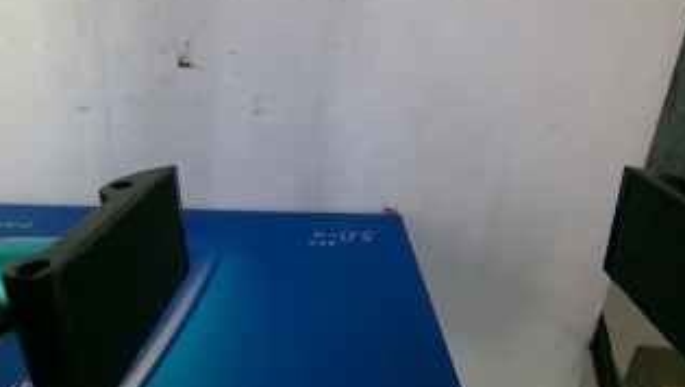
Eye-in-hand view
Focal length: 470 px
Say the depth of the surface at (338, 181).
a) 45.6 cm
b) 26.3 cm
b) 26.3 cm

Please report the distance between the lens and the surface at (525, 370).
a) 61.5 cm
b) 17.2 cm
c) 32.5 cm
c) 32.5 cm

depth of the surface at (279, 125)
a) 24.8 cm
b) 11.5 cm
a) 24.8 cm

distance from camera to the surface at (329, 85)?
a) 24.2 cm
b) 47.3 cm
a) 24.2 cm

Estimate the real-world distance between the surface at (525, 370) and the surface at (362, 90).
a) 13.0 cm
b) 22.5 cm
b) 22.5 cm

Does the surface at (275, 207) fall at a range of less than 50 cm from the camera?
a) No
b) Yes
b) Yes

